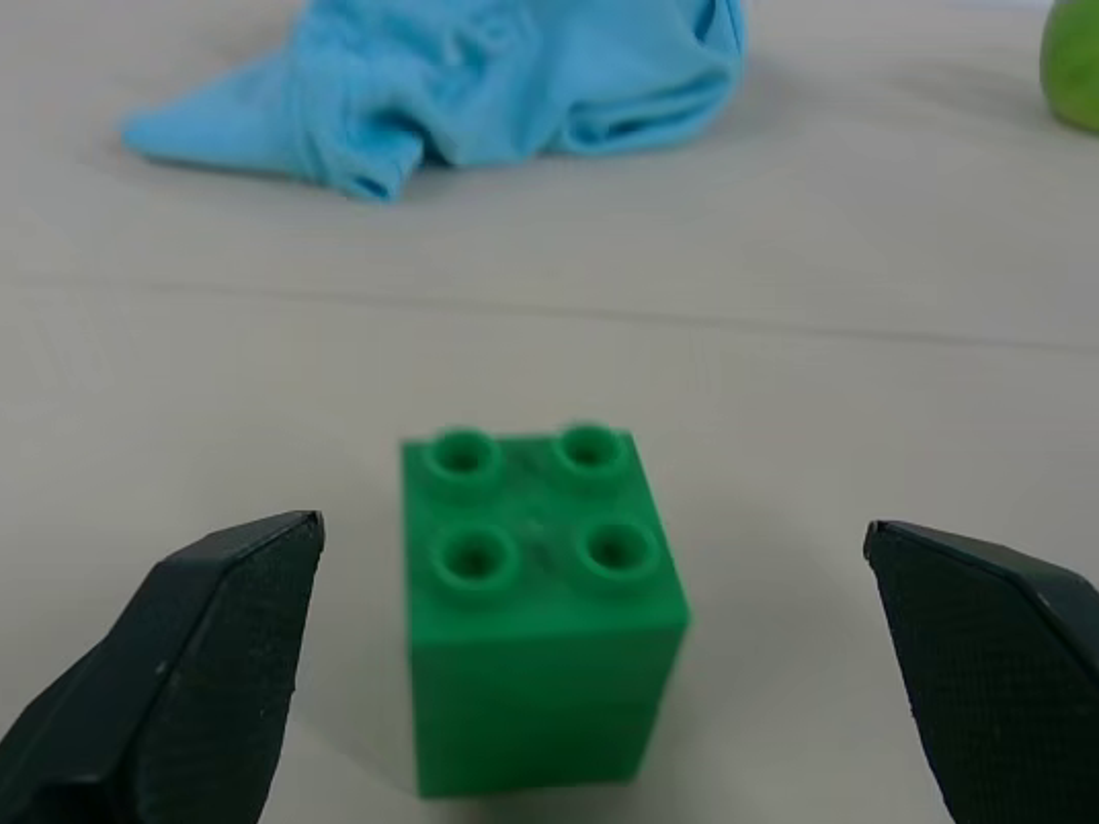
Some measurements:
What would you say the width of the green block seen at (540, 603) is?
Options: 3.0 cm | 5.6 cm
3.0 cm

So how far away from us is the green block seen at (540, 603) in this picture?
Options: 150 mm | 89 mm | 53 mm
89 mm

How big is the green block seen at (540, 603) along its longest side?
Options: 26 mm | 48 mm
48 mm

